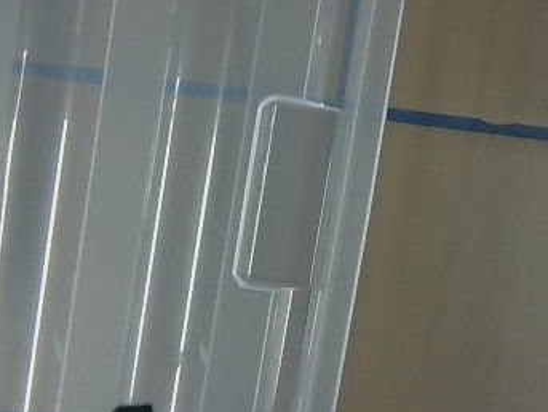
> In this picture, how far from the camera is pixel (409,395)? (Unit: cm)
55.0 cm.
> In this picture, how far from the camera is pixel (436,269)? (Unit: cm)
53.4 cm.
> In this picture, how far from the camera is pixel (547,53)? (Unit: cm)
51.1 cm.
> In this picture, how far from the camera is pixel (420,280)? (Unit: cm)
53.5 cm.
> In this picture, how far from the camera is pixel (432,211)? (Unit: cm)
52.6 cm.
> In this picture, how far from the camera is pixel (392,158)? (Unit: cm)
51.7 cm.
